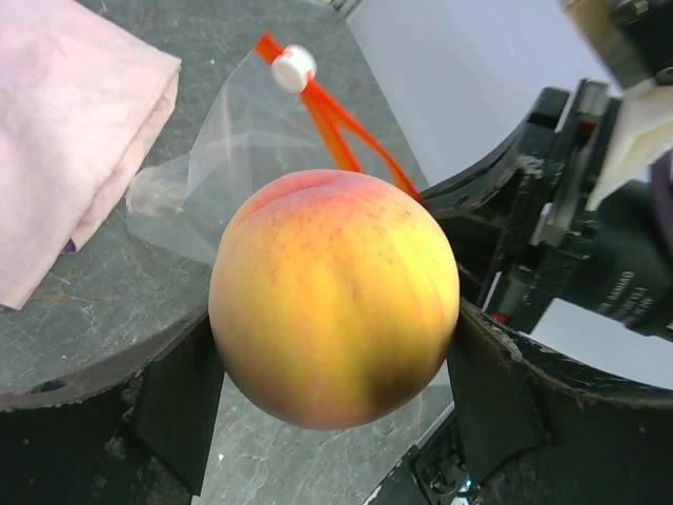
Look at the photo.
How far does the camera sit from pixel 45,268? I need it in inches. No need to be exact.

It's about 12 inches away.

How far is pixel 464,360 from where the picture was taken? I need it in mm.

It's about 118 millimeters away.

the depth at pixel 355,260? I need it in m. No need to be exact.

I'd estimate 0.10 meters.

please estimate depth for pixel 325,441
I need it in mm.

About 420 millimeters.

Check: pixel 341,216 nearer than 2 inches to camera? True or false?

False.

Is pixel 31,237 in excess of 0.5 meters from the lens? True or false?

False.

